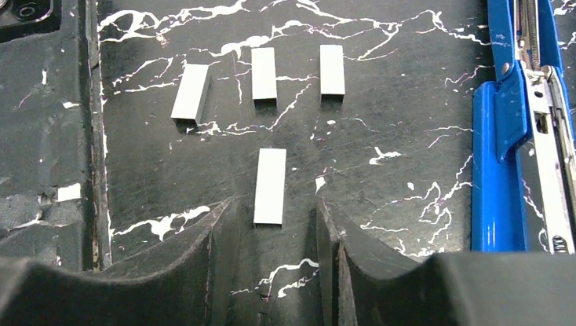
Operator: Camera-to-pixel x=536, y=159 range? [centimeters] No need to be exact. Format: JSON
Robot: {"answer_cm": 13}
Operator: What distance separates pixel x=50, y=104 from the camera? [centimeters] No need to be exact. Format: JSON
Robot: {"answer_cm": 19}
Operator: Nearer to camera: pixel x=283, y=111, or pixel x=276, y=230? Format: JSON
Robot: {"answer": "pixel x=276, y=230"}
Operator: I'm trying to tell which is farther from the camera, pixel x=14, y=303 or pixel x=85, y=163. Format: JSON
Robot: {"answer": "pixel x=85, y=163"}
